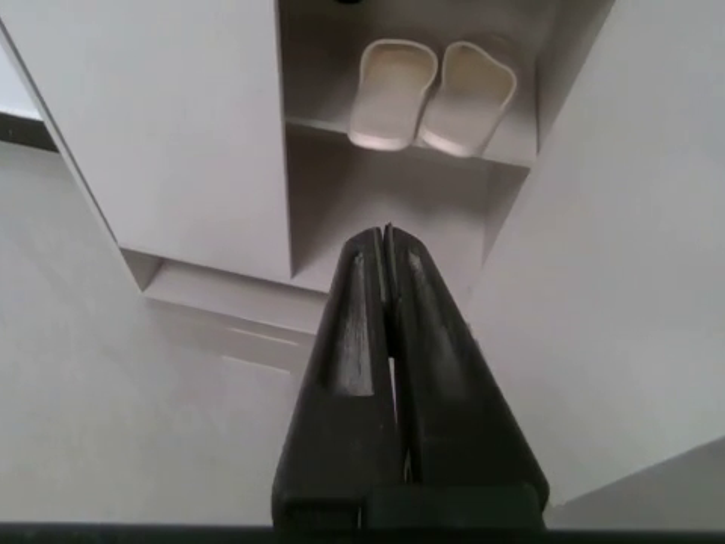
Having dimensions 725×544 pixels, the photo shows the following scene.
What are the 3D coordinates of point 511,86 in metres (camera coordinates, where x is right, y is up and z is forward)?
(0.182, 0.229, 0.617)

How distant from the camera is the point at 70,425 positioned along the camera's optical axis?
0.764 m

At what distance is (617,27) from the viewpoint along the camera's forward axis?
377 millimetres

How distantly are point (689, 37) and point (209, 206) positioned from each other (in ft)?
1.715

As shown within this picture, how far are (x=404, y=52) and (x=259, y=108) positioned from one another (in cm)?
22.2

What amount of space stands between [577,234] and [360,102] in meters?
0.296

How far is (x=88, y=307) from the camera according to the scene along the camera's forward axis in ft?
2.855

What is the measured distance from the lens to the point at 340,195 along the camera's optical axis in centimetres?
84.3

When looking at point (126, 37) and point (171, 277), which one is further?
point (171, 277)

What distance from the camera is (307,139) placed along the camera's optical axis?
0.896 m

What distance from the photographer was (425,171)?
35.22 inches

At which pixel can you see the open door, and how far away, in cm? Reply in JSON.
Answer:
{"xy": [684, 227], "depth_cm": 35.7}

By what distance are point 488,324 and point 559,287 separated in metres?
0.177

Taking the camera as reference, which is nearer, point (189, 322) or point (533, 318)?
point (533, 318)

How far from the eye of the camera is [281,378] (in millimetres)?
832

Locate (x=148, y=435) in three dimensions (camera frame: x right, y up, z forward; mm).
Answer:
(-338, -257, 766)

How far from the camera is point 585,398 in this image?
1.701 feet

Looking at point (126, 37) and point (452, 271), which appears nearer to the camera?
point (126, 37)
